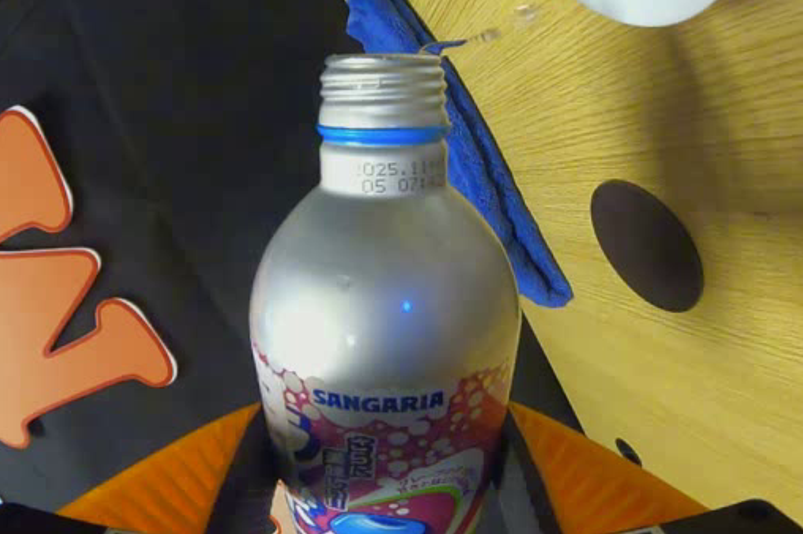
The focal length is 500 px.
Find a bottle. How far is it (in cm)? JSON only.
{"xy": [384, 315], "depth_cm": 8.9}
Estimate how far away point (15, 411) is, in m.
0.487
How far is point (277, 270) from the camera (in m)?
0.101
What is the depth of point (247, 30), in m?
0.565
